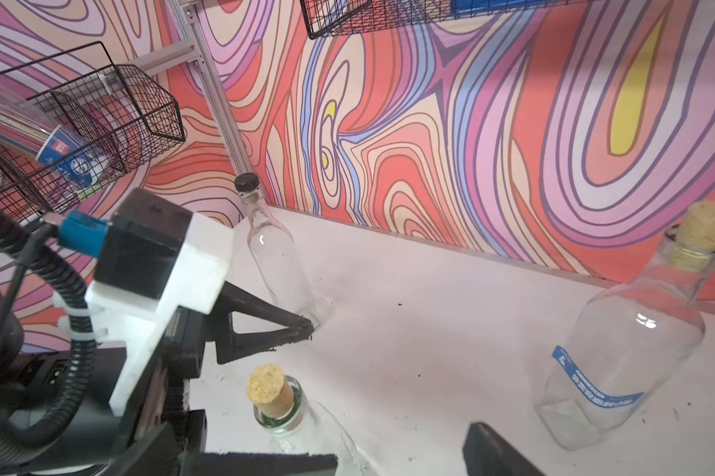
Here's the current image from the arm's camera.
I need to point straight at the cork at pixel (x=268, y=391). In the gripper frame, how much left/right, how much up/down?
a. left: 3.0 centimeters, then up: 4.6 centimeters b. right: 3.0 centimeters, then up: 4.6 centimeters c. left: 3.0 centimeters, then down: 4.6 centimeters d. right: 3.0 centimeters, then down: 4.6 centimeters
c.

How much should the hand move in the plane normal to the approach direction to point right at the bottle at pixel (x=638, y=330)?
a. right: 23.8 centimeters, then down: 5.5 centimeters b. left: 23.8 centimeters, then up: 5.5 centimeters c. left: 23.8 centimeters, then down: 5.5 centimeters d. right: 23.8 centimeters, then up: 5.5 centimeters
a.

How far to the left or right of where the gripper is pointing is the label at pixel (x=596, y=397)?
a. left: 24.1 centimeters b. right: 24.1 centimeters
b.

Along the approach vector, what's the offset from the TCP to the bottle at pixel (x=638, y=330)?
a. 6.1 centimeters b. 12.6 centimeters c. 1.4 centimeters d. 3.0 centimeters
b.

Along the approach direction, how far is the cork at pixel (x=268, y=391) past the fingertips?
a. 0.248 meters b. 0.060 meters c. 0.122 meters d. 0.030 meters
b.

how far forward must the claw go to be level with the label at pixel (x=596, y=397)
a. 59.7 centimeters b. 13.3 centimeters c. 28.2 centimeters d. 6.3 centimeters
b.

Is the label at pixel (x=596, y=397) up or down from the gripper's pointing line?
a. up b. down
b.

